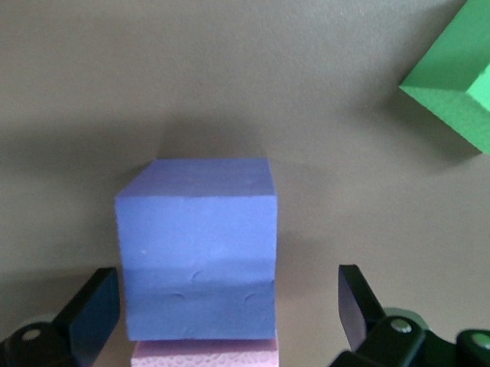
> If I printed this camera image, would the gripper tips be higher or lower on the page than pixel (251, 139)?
Lower
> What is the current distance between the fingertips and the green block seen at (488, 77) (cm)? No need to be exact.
13
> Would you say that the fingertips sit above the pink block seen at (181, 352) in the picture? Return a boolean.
True
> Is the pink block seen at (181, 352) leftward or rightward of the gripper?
left
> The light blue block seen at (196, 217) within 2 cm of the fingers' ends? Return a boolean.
False
